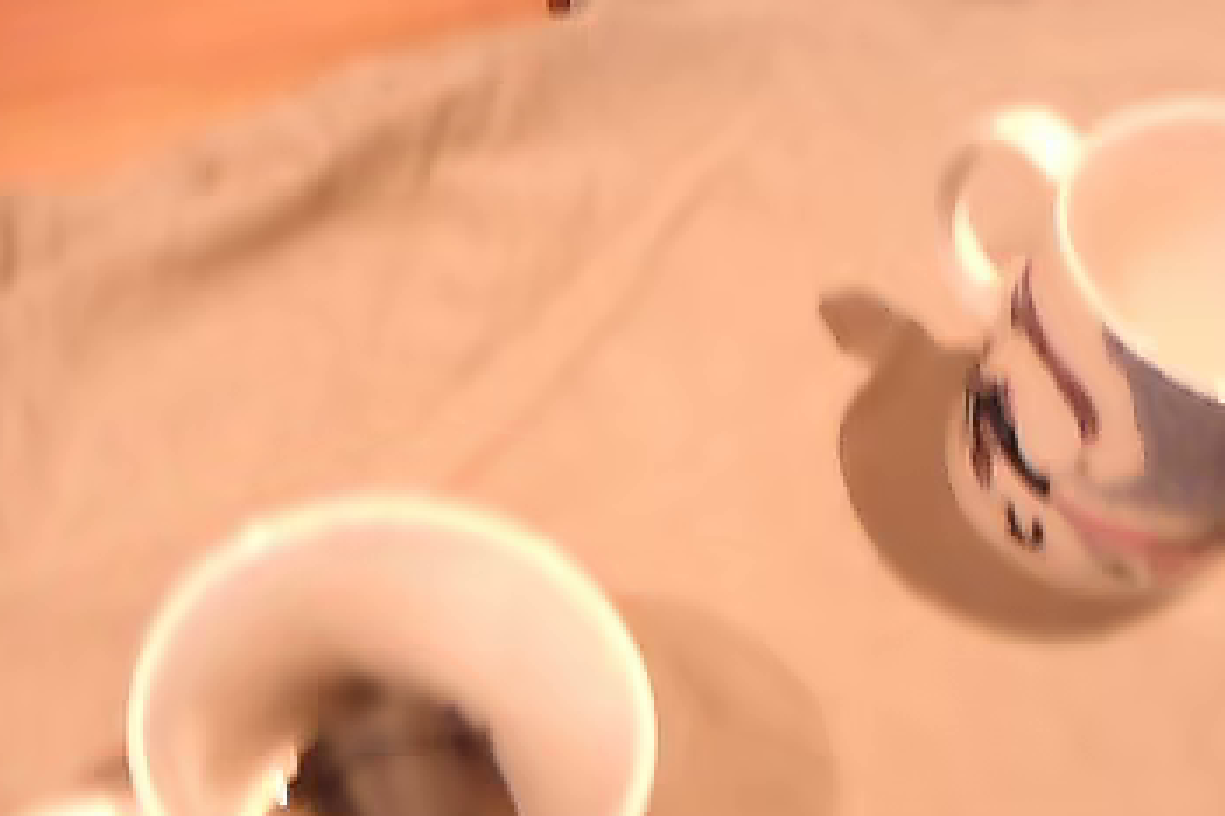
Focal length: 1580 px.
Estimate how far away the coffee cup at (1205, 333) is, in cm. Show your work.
Real size ≈ 9.6 cm
Edges: (1199, 98), (1212, 557)
Size in pixels = √((1212 - 1199)² + (557 - 98)²) = 459 px
Distance from the camera = focal length × real size / size in pixels = 1580 × 9.6 / 459 = 33.0 cm
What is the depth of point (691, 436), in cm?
37.5
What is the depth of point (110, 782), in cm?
31.4
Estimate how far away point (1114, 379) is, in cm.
30.6
